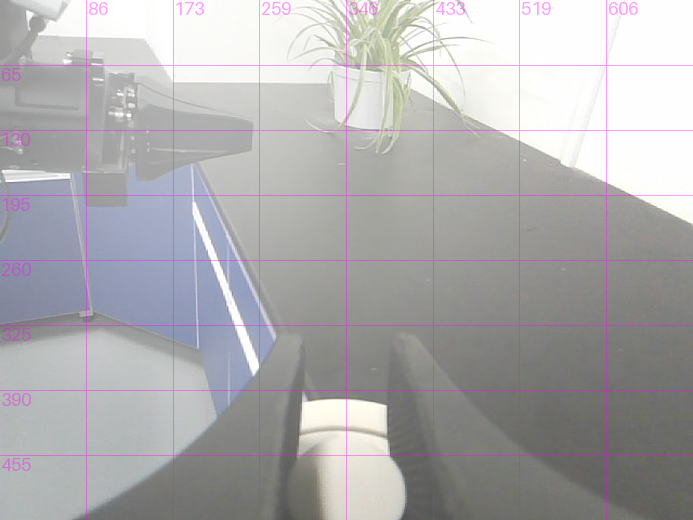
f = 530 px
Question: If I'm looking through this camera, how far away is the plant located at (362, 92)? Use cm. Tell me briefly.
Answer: From the lens, the plant located at (362, 92) is about 117.2 centimetres away.

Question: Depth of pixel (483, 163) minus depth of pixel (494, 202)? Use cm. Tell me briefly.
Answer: Relative to the camera, pixel (483, 163) is deeper than pixel (494, 202) by 17.8 centimetres.

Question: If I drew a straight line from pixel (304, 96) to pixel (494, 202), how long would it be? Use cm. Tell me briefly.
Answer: The distance of pixel (304, 96) from pixel (494, 202) is about 70.1 centimetres.

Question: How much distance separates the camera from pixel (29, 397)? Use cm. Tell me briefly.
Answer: Pixel (29, 397) sits 141.3 centimetres from the camera.

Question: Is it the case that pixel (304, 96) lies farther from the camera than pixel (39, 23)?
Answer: Yes

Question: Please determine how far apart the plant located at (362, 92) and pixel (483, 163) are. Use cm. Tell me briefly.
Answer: The actual distance between the plant located at (362, 92) and pixel (483, 163) is close to 30.7 centimetres.

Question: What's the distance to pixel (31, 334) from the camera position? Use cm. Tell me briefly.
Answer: Pixel (31, 334) lies at roughly 163.1 centimetres from the camera.

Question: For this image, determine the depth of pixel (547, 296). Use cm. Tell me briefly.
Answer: Relative to the camera, pixel (547, 296) sits at a depth of 66.0 centimetres.

